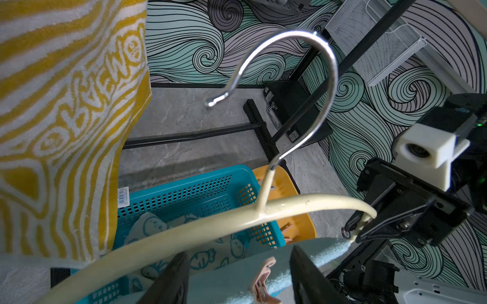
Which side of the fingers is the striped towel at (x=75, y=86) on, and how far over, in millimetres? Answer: left by 149
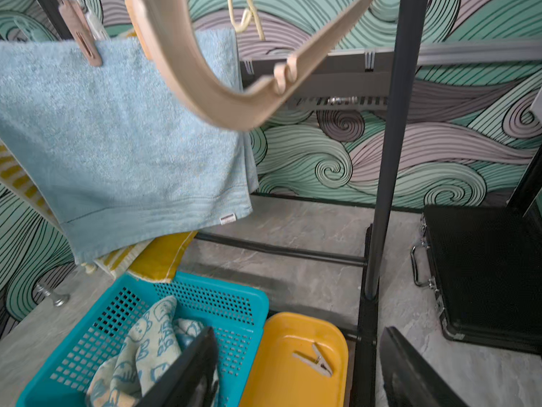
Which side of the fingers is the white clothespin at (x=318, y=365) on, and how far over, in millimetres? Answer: right by 41
